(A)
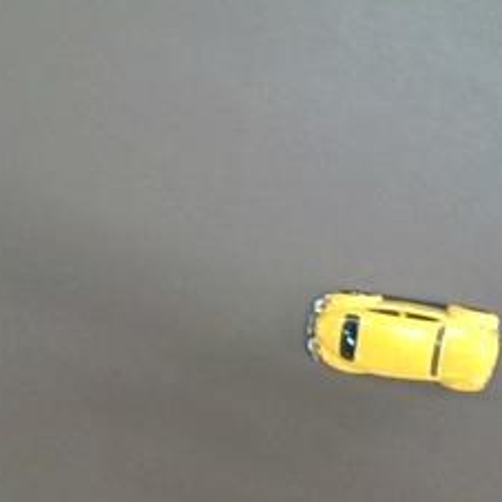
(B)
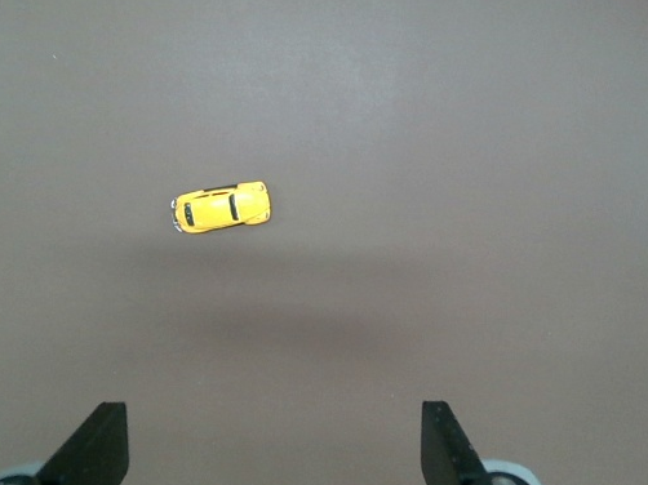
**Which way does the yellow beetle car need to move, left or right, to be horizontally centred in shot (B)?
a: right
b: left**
a: right

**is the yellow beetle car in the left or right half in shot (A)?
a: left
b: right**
b: right

